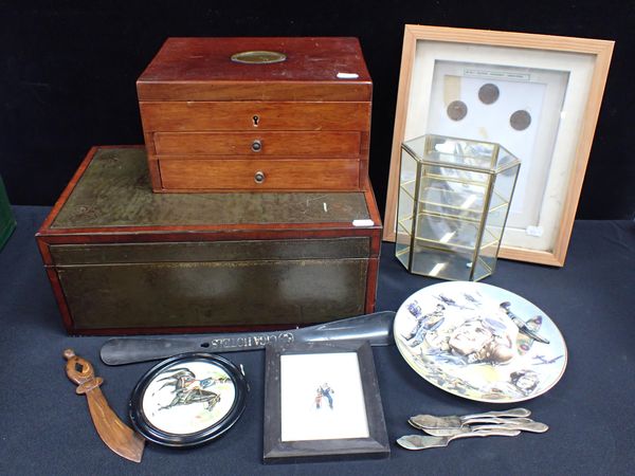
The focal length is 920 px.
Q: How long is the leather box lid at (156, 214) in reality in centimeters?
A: 38.8 centimeters
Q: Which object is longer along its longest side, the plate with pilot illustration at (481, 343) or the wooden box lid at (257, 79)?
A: the wooden box lid
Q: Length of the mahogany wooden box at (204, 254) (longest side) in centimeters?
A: 40.9 centimeters
